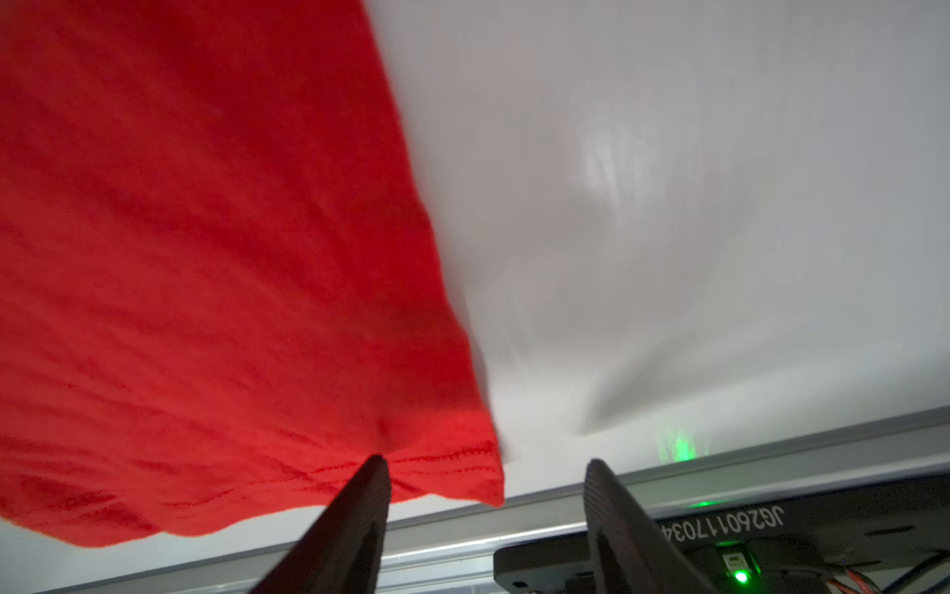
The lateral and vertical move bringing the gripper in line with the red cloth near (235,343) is 5.9 centimeters left and 4.2 centimeters up.
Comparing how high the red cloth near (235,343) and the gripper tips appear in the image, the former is higher.
